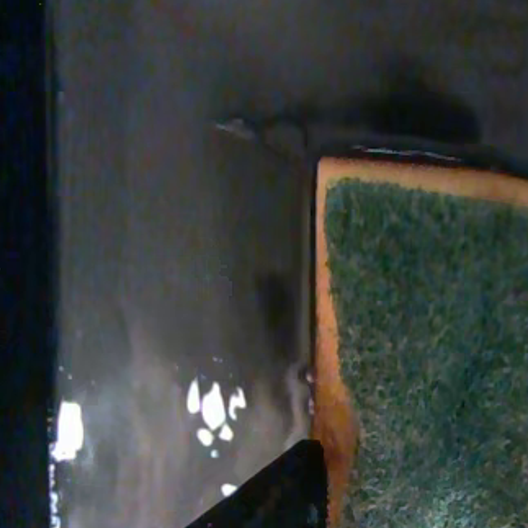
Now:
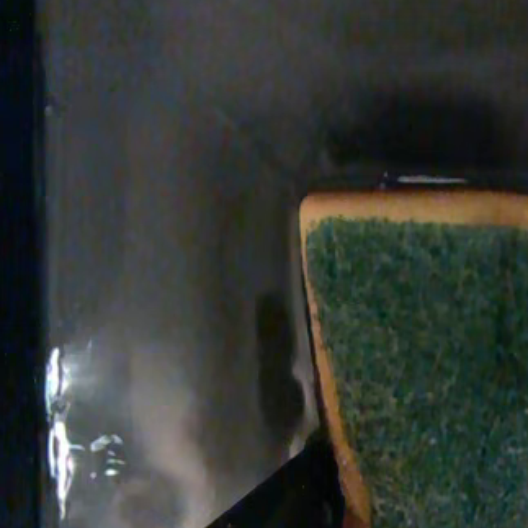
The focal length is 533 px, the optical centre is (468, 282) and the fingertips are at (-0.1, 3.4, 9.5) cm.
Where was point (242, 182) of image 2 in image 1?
[234, 169]
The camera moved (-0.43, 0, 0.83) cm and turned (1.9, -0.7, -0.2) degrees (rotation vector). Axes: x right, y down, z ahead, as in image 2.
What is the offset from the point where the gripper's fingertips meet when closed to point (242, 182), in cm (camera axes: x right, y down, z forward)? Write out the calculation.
Same point in image 1: (234, 169)
Lens distortion: small
With the camera's turn undone = (234, 169) rotated by (-1.9, 0.7, 0.2) degrees = (244, 187)
Shift in y = 187 - 182 = 5 px, too small to triangulate
Depth ~ 8.7 cm
Right of the camera = (x - centre x) * depth / focal length = (242 - 468) * 8.7 / 533 = -3.7 cm
Down from the camera = (y - centre y) * depth / focal length = (182 - 282) * 8.7 / 533 = -1.6 cm
Offset = (right, down, depth) - fingertips = (-3.7, -1.6, 8.7) - (-0.1, 3.4, 9.5) = (-3.6, -5.0, -0.8) cm
Is that point where the fingertips would close? no
